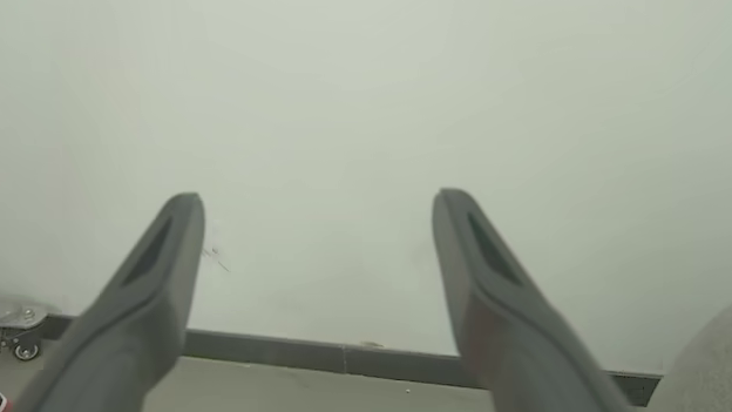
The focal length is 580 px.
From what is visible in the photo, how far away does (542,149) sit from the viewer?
64.8cm

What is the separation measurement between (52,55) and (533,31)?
1.827 feet

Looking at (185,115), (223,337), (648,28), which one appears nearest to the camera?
(648,28)

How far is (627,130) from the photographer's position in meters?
0.625

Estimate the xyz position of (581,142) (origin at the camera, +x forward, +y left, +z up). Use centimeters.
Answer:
(63.8, -22.1, 6.5)

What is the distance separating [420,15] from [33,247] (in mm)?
667

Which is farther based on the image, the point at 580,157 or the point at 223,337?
the point at 223,337

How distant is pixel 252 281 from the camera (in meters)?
0.798

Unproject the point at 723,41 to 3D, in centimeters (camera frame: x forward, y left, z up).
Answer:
(57.3, -32.2, 14.9)

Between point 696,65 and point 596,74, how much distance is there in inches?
3.37

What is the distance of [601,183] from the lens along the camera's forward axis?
0.656 meters

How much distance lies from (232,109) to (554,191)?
1.237 feet

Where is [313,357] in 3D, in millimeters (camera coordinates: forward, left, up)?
(835, 77, -221)

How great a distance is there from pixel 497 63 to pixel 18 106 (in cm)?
60.5

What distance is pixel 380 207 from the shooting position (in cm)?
71.1

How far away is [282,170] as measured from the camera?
2.322 feet

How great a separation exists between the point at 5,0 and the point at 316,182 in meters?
0.439

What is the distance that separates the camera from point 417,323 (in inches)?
31.05

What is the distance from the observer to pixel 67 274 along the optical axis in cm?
85.3

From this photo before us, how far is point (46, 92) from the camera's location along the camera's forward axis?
708 mm

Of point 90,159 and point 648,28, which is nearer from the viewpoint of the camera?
point 648,28

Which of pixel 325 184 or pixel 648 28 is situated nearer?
pixel 648 28

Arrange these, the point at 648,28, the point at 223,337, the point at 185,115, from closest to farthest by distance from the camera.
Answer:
the point at 648,28, the point at 185,115, the point at 223,337
